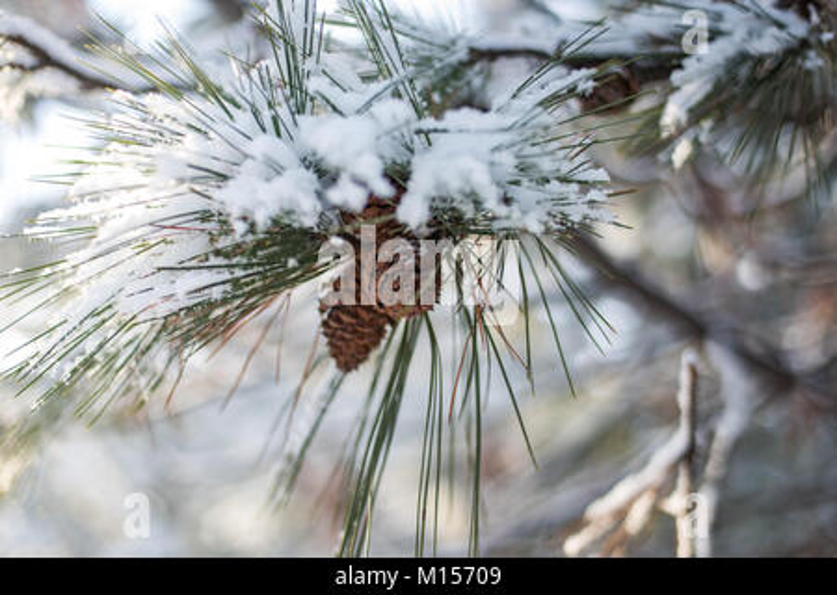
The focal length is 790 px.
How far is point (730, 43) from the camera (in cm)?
39.2
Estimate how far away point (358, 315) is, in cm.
35.9
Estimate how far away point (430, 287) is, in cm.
34.2
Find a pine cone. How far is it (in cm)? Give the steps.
Location: (376, 317)
Edges: (348, 370), (397, 198)
Size in pixels = √((397 − 348)² + (370 − 198)²) = 179 px
Physical size ≈ 8.3 cm
Distance from the camera = focal length × physical size / size in pixels = 790 × 8.3 / 179 = 36.6 cm
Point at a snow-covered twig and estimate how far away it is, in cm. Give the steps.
Location: (687, 460)
Edges: (681, 556), (690, 350)
Size in pixels = √((690 − 681)² + (556 − 350)²) = 206 px
Physical size ≈ 12.5 cm
Distance from the camera = focal length × physical size / size in pixels = 790 × 12.5 / 206 = 47.9 cm
